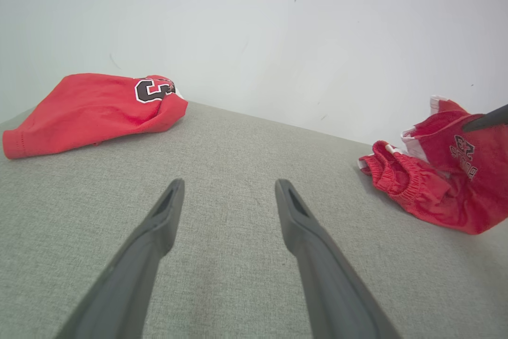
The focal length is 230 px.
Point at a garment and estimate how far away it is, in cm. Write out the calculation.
Location: (443, 188)
Endpoints: (428, 220), (466, 112)
Span in the image = √((466 − 428)² + (220 − 112)²) = 114 px
Physical span ≈ 13.8 cm
Distance = focal length × physical span ÷ span in the image = 230 × 13.8 ÷ 114 = 27.8 cm
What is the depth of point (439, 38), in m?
0.526
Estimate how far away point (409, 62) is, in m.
0.555
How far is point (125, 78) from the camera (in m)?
0.327
